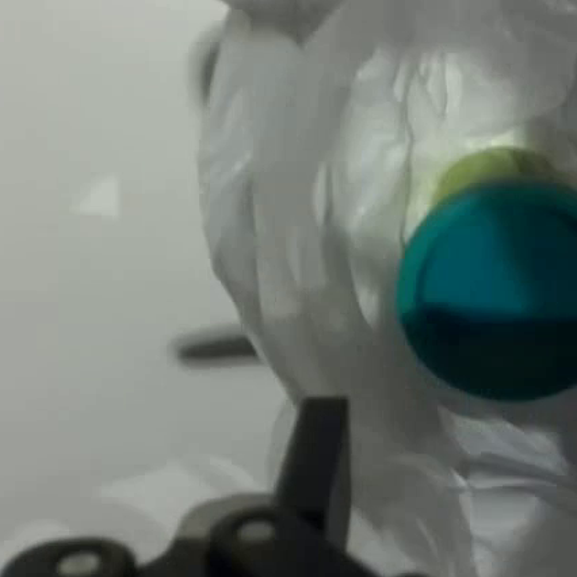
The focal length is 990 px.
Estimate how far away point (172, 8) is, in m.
0.24
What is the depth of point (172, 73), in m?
0.25
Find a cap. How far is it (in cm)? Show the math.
Pixel: (514, 279)
Edge pixels: (516, 180), (516, 400)
Apparent span = 400 - 180 = 220 px
Real span ≈ 4.9 cm
Distance = focal length * real span / apparent span = 990 * 4.9 / 220 = 22.1 cm
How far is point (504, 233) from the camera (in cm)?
20.8
